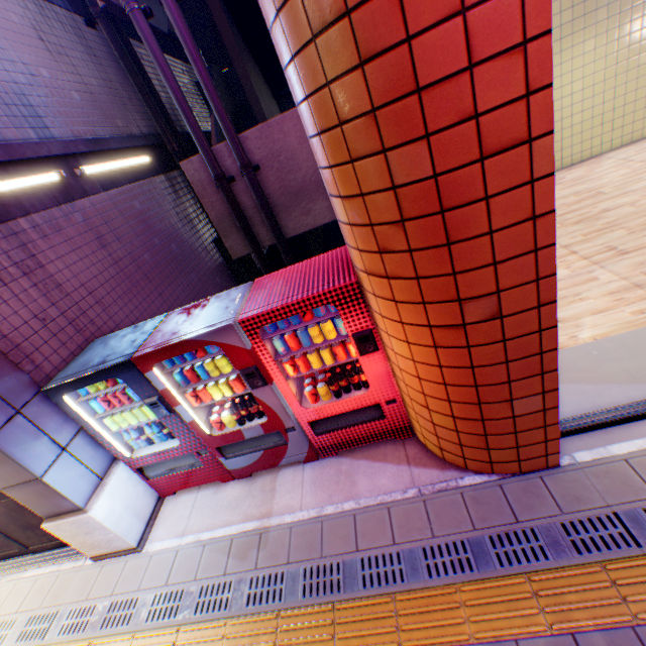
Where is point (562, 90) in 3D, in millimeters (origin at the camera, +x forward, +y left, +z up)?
(7547, -5601, 5436)

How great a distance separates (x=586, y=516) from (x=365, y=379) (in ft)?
6.67

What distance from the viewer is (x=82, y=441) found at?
3.58 meters

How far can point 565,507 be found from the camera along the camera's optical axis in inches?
103

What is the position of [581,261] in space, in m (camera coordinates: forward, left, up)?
(5.08, -4.07, 0.96)

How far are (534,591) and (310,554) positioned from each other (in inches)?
71.2

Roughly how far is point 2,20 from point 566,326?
866 centimetres

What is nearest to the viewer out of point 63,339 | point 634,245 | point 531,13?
point 531,13

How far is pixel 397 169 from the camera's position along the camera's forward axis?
1.73m

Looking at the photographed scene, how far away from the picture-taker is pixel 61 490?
10.6ft

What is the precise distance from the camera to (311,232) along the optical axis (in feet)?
31.2

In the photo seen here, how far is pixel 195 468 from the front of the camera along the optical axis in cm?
395

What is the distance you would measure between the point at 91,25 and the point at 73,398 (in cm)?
753

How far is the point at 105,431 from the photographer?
372 cm

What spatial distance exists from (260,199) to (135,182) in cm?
242

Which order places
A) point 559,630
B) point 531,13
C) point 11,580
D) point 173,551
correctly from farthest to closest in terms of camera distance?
point 11,580 > point 173,551 > point 559,630 > point 531,13

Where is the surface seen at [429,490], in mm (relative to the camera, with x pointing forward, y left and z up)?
(3121, -1029, -1614)

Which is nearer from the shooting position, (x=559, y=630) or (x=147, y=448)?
(x=559, y=630)

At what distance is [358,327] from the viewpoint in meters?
2.88

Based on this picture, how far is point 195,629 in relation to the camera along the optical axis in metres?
2.89

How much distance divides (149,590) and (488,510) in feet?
11.4

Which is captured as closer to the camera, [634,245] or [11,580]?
[11,580]

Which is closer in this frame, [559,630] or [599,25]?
[559,630]
